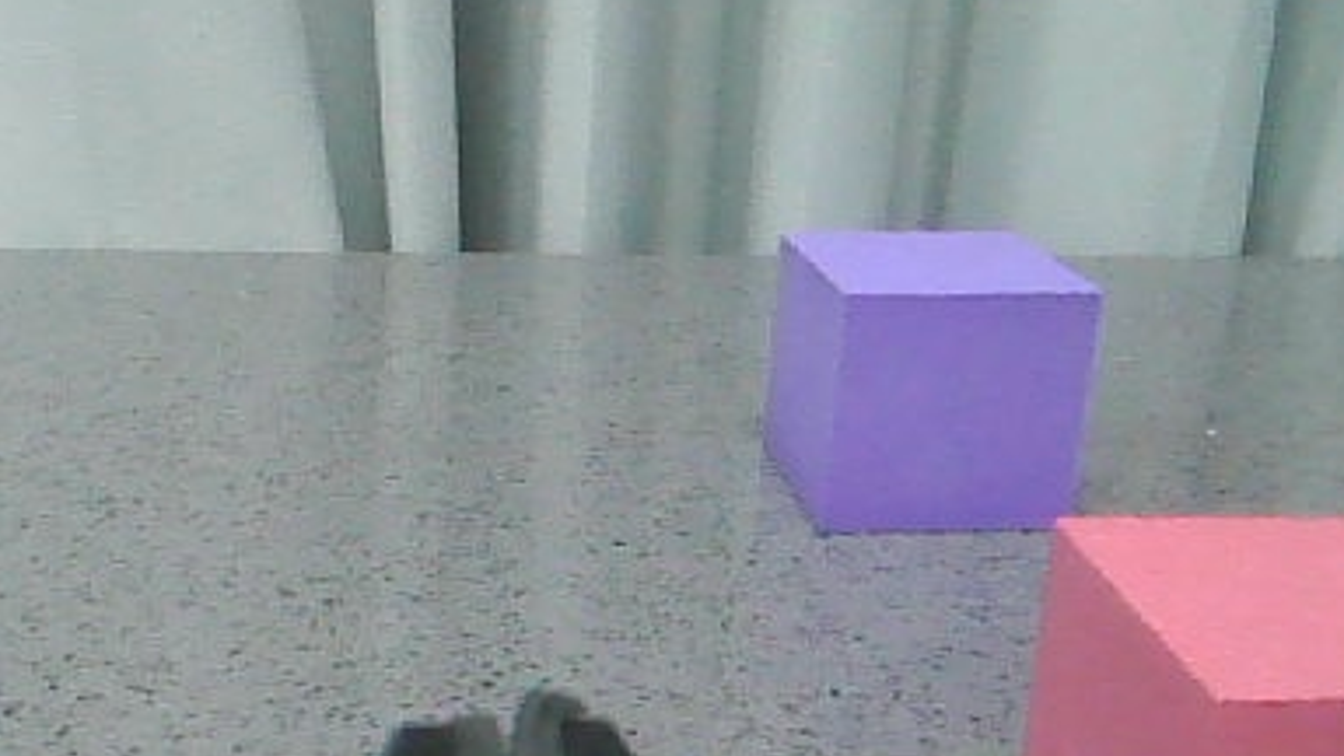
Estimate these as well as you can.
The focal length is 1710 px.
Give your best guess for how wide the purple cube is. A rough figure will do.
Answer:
79 millimetres
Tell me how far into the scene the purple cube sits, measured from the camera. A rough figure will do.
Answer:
394 millimetres
